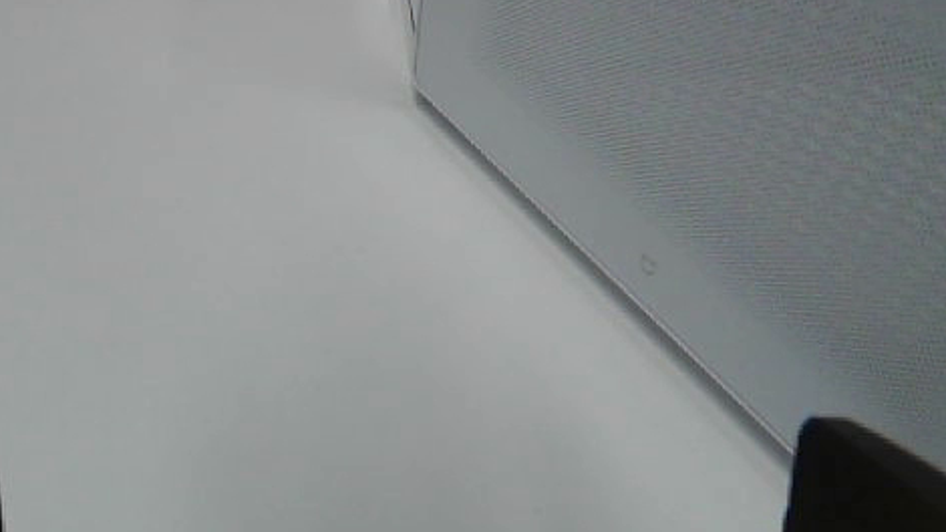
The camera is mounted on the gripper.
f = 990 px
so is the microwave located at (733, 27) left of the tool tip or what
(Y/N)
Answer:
N
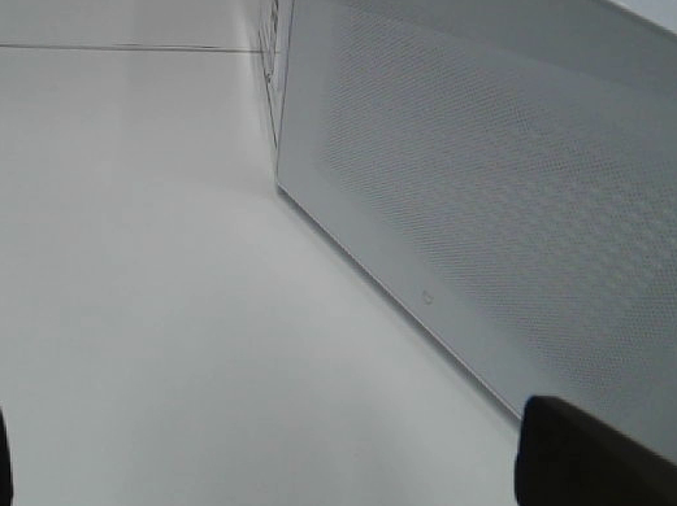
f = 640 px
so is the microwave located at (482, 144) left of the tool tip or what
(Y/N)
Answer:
N
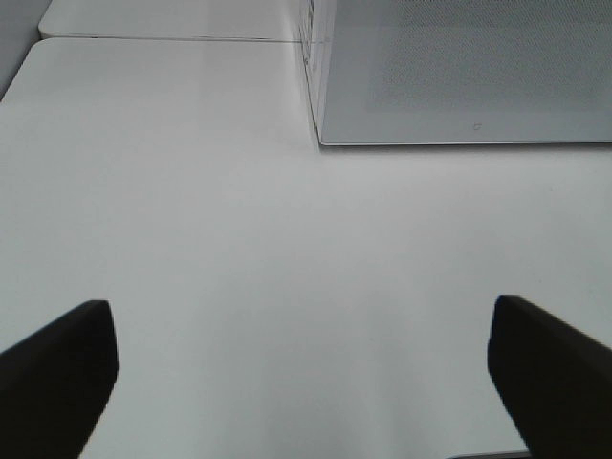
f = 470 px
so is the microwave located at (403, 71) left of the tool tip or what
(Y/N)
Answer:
N
